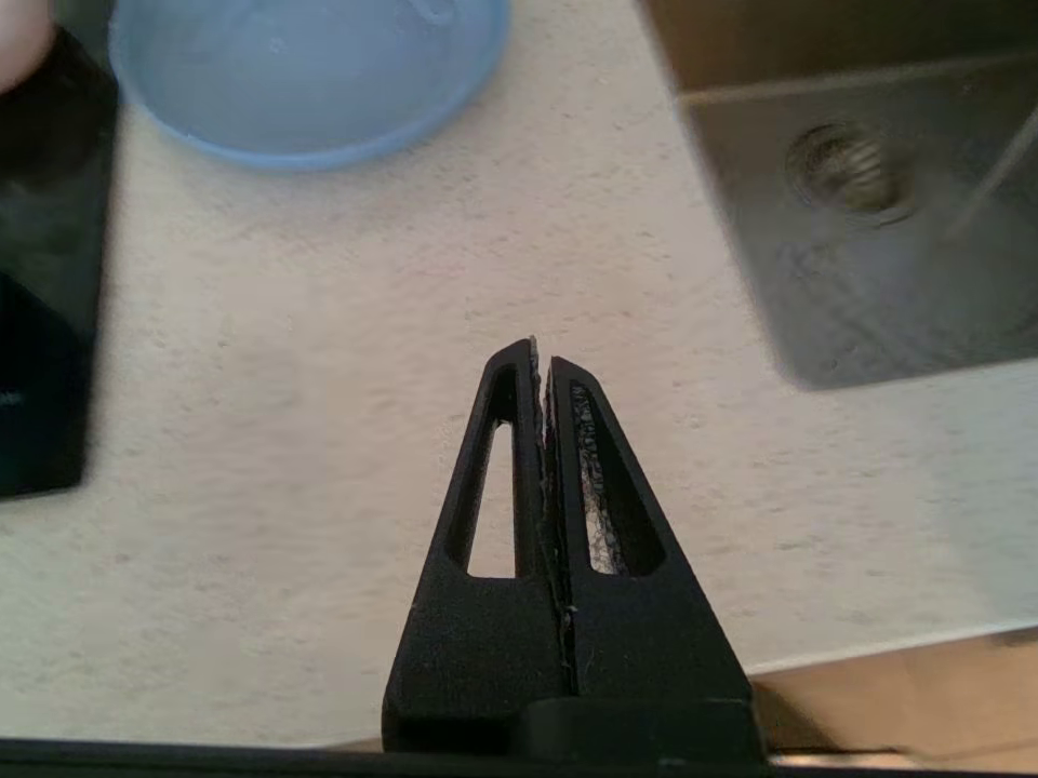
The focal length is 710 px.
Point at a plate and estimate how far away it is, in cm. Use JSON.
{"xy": [308, 76], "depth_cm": 38.0}
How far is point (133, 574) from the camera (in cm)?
27.4
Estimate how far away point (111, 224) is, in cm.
34.3
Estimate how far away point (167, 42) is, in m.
0.378
